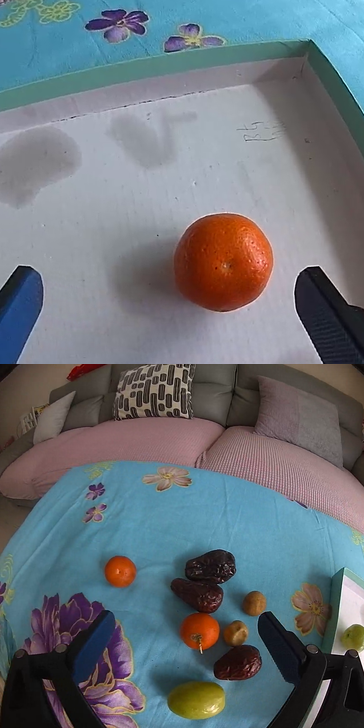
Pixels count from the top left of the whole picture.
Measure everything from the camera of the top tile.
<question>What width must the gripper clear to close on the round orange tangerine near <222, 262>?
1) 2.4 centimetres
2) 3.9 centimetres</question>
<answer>2)</answer>
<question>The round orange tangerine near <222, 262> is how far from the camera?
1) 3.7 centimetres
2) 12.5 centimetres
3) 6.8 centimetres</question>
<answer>2)</answer>
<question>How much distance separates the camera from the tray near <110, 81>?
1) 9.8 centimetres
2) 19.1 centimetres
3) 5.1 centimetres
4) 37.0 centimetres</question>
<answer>2)</answer>
